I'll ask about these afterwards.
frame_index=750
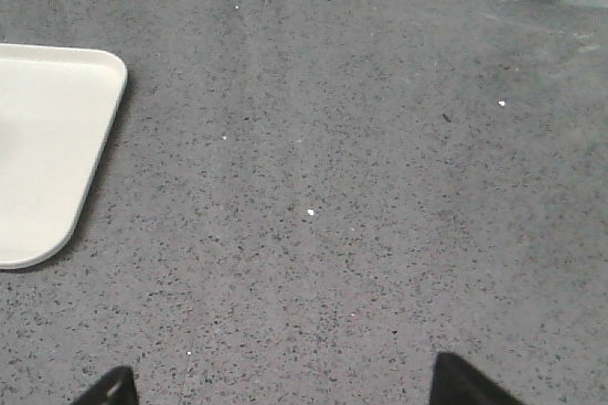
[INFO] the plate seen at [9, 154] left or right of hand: left
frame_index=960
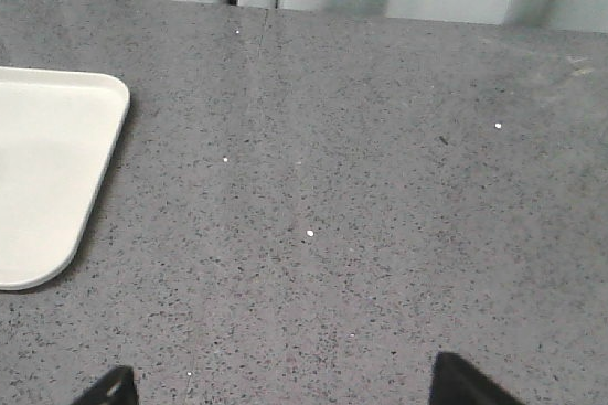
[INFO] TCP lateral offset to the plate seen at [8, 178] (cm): 20.8 to the left
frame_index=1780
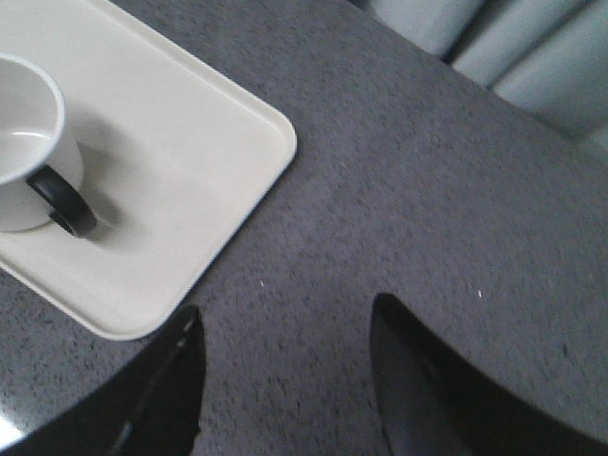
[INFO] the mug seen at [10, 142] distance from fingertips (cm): 34.5
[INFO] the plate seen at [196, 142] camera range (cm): 40.4
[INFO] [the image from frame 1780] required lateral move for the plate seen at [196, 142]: left
